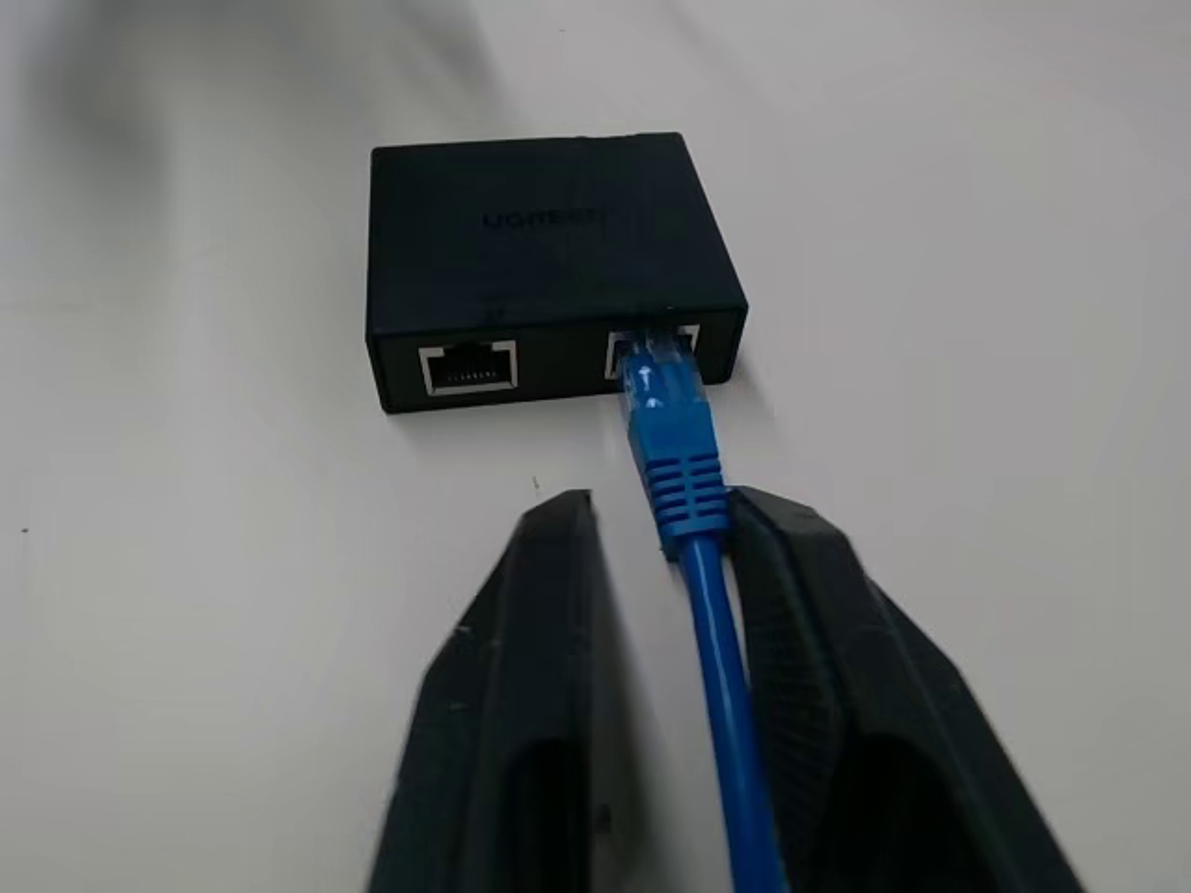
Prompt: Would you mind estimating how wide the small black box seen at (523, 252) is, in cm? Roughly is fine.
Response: That'd be about 6 cm.

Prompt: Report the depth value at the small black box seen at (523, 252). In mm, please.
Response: It's 112 mm away.

